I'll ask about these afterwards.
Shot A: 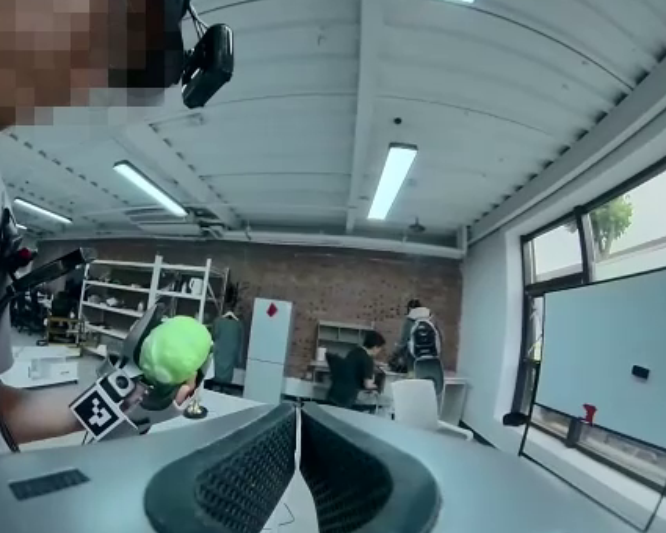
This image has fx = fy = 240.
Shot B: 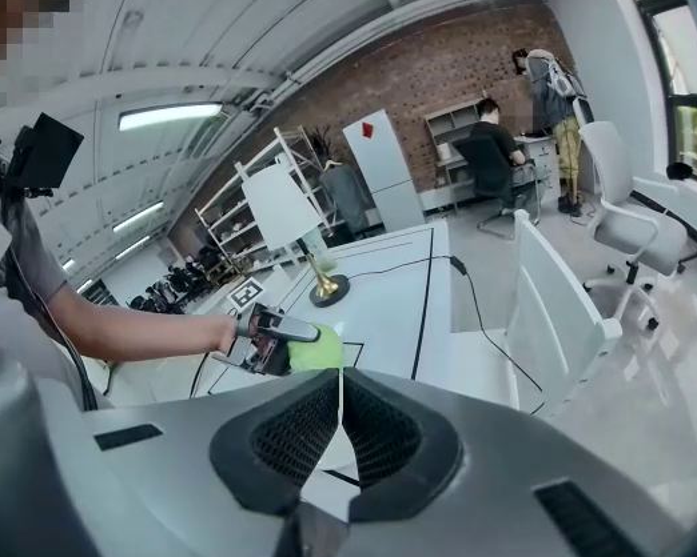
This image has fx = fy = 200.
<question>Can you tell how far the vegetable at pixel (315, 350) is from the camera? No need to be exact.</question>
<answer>Roughly 0.3 meters from the viewpoint.</answer>
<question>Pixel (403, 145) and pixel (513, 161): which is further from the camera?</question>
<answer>Pixel (403, 145) is farther.</answer>
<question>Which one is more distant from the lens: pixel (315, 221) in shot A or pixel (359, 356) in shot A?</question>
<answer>Farther: pixel (315, 221) in shot A</answer>
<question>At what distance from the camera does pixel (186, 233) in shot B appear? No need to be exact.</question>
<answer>The depth is 5.0 meters.</answer>
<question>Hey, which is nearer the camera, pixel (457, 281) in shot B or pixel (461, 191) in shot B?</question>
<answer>Pixel (457, 281) in shot B is nearer the lens.</answer>
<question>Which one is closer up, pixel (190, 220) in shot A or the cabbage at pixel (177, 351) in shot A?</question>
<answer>The cabbage at pixel (177, 351) in shot A is nearer.</answer>
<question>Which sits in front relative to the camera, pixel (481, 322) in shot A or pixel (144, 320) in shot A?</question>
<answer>Pixel (144, 320) in shot A is the nearer one.</answer>
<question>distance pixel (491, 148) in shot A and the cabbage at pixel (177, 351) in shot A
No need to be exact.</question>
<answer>2.5 meters or so.</answer>
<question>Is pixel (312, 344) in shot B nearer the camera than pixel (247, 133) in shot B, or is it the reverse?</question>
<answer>Should be pixel (312, 344) in shot B.</answer>
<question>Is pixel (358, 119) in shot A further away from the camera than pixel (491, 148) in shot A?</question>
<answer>No</answer>
